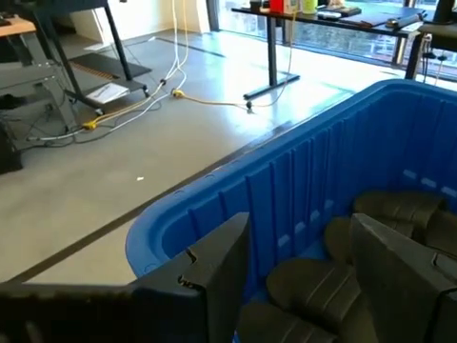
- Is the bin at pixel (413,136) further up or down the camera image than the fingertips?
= up
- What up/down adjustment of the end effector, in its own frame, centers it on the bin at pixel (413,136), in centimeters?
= down 5.4
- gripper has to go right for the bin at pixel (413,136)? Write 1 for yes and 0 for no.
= 1
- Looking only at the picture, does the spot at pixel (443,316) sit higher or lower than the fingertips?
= lower
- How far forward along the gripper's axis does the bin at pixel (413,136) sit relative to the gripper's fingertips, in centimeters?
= 38.2
